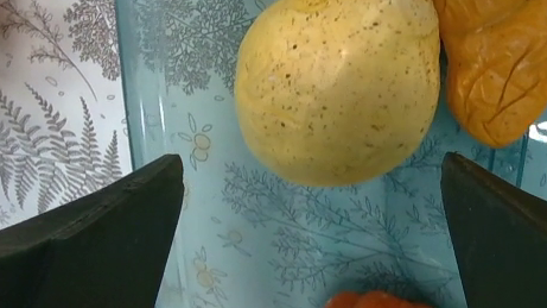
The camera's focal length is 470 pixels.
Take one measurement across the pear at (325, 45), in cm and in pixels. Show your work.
True span: about 6.6 cm
Opposite edges: (241, 45), (440, 47)
Span in the image = sqrt((440 - 241)^2 + (47 - 45)^2) = 199 px
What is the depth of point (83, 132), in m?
0.280
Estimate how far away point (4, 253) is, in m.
0.071
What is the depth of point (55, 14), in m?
0.260
